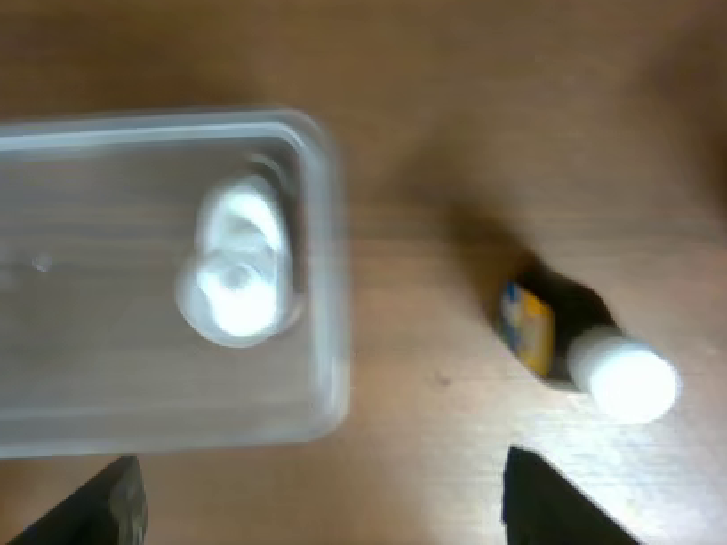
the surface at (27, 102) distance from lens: 289 mm
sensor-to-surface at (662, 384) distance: 235 mm
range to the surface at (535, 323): 288 mm
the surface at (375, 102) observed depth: 309 mm
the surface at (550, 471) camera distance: 87 mm
